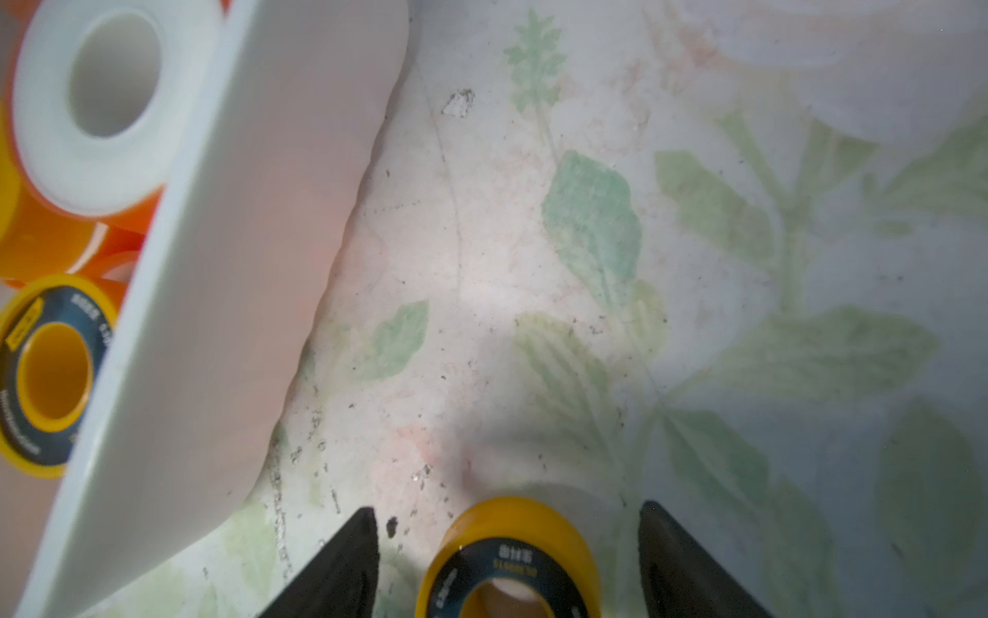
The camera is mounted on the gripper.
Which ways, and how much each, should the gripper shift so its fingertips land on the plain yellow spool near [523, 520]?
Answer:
Looks like 0.6 cm right, 0.4 cm down and 0.2 cm forward.
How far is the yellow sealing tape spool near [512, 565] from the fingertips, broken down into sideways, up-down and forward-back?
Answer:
0.3 cm right, 0.5 cm down and 0.8 cm back from the fingertips.
